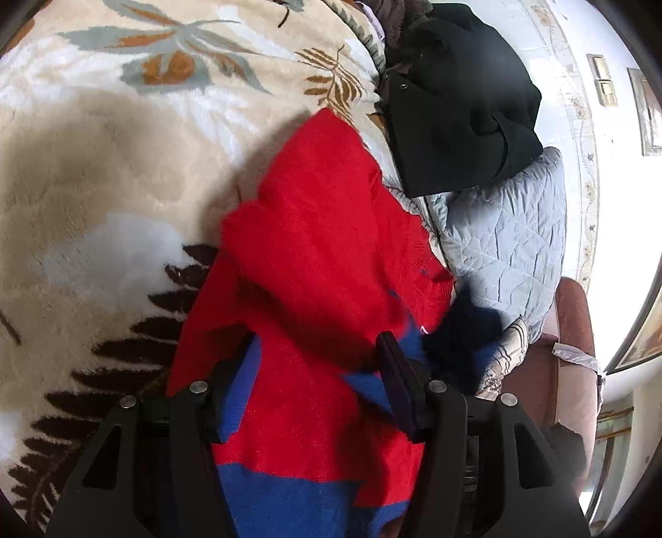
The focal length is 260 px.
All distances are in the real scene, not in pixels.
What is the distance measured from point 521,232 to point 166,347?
55.4 centimetres

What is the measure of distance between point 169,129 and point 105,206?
4.3 centimetres

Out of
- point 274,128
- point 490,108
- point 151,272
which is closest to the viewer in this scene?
point 151,272

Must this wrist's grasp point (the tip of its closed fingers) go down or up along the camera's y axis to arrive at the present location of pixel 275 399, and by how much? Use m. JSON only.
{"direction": "down", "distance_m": 0.031}

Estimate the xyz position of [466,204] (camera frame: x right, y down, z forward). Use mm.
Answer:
(260, -116, 383)

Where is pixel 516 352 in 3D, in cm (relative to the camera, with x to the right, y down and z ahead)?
(56.5, 23.2, 53.7)

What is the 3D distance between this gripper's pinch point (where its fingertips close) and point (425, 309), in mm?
223

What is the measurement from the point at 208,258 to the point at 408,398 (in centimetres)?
10.2

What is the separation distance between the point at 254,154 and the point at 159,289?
3.65 inches

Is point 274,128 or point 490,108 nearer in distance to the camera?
point 274,128

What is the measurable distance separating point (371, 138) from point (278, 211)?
0.233 m

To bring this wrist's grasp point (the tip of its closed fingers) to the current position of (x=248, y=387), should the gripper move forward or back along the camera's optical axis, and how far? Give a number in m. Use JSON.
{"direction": "back", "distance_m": 0.036}

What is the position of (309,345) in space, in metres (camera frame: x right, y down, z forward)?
(-0.005, 0.038, 0.125)

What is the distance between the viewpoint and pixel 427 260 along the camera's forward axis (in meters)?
0.316

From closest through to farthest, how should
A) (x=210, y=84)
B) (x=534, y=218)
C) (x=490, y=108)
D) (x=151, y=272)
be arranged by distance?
1. (x=151, y=272)
2. (x=210, y=84)
3. (x=490, y=108)
4. (x=534, y=218)

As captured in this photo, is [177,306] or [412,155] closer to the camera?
[177,306]

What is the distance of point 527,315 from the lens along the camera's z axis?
0.556 m

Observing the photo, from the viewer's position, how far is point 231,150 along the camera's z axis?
119mm

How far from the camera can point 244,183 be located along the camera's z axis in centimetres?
13.0

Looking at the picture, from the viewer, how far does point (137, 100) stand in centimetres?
6.7

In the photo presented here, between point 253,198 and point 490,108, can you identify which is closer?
point 253,198

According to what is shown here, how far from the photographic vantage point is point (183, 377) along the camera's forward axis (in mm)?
88

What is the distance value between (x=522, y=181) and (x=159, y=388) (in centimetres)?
55.0

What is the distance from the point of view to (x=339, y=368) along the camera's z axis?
13.1 cm

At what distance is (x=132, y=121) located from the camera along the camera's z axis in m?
0.066

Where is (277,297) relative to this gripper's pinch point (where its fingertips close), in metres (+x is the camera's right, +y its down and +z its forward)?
(-0.018, -0.023, -0.018)

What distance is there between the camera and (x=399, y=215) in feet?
0.863
